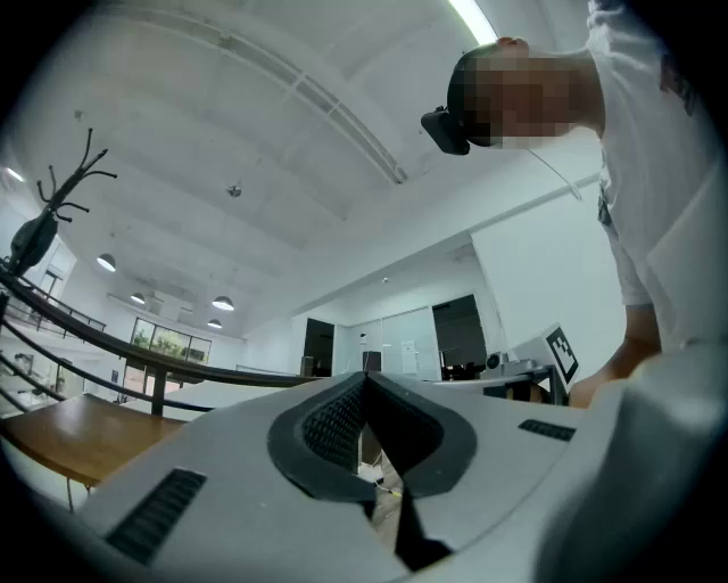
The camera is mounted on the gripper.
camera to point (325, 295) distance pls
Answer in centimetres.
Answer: 327.4 cm.
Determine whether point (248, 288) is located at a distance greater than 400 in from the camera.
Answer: Nope.
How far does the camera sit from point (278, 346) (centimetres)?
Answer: 487.4 cm.
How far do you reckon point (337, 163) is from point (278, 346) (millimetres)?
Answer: 5105 mm.
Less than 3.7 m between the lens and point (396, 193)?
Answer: Yep.
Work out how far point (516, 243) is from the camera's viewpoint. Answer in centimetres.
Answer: 140.6 cm.
